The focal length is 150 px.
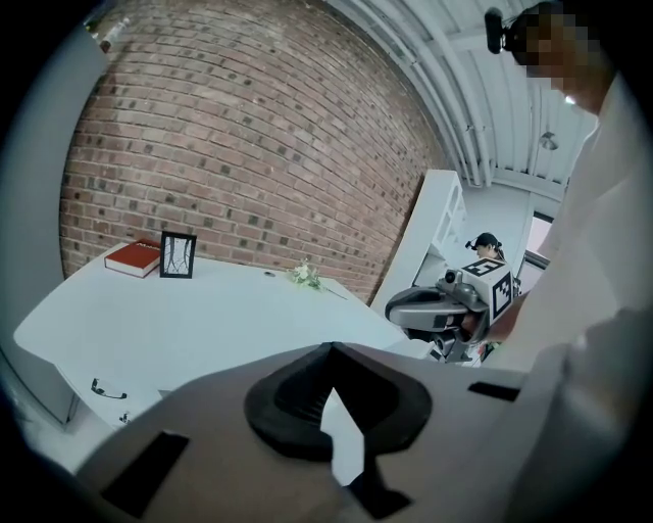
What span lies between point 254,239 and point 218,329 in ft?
1.596

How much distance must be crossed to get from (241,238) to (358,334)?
662 mm

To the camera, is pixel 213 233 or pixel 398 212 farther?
pixel 398 212

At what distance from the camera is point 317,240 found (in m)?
0.899

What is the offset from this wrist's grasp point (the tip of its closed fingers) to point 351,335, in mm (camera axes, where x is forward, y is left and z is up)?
(409, -72, -206)

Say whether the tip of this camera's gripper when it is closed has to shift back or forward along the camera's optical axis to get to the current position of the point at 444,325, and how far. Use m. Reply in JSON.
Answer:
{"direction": "forward", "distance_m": 0.052}

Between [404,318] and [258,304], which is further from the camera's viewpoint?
[258,304]

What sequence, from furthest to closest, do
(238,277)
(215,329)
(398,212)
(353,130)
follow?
(398,212) → (353,130) → (238,277) → (215,329)

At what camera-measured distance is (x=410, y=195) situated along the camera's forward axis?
121.8 centimetres

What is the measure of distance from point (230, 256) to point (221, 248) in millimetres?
56

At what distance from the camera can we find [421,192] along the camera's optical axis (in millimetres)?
1163

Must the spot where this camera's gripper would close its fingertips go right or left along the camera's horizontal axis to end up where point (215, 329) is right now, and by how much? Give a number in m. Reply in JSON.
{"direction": "left", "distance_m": 0.285}

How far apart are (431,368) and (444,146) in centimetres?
225.9

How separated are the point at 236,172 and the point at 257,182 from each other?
0.104 m

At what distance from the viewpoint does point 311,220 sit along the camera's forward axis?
0.828 m

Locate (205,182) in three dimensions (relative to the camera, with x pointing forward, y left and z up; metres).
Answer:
(0.495, 0.512, 0.336)

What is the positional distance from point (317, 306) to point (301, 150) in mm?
741

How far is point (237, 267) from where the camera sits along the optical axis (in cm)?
66.9

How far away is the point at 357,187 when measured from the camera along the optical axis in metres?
0.904

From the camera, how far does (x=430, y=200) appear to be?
1103mm

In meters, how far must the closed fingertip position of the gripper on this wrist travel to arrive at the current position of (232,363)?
0.296

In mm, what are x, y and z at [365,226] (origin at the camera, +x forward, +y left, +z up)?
(1063, -261, 262)

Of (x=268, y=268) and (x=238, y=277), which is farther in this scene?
(x=268, y=268)

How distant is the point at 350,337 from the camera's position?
504 millimetres

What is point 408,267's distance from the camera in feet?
3.837

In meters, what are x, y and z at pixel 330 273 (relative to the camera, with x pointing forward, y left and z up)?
(1.046, -0.007, -0.069)

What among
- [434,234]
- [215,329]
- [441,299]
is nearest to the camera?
[441,299]
